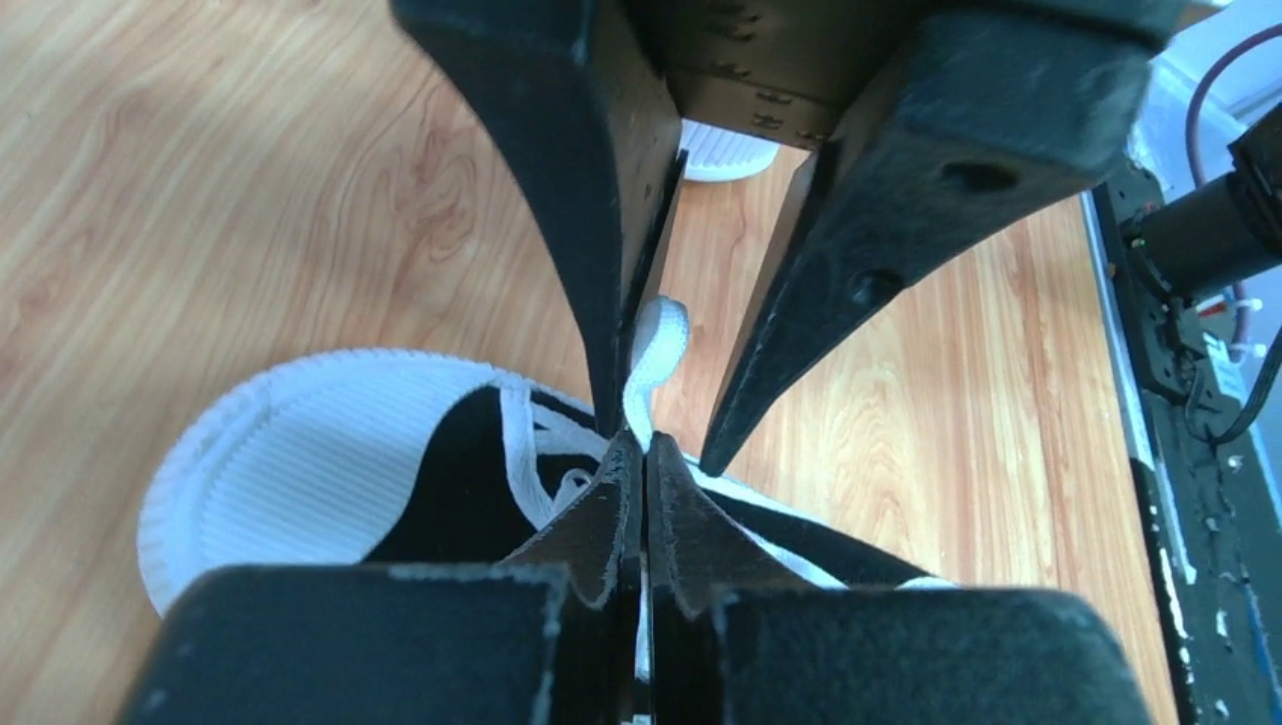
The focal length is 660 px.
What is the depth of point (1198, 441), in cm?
38.1
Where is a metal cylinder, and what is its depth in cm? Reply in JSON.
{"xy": [1208, 245], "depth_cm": 38.4}
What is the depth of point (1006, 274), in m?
0.360
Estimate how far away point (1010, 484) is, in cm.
29.7
